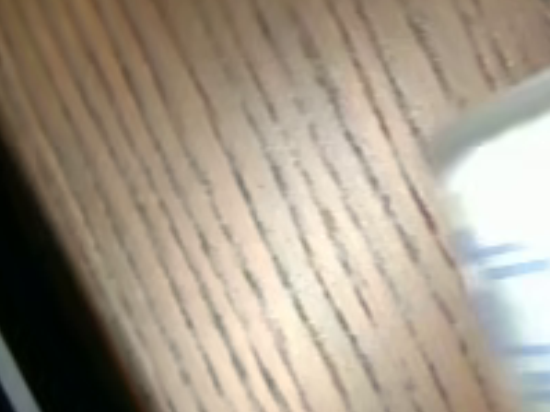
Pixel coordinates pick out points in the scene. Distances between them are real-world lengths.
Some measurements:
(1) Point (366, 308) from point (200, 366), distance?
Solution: ~0.039 metres
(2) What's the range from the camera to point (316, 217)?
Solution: ~0.165 metres
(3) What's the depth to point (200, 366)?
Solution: ~0.181 metres
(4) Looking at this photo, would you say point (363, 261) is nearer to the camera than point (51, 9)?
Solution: yep
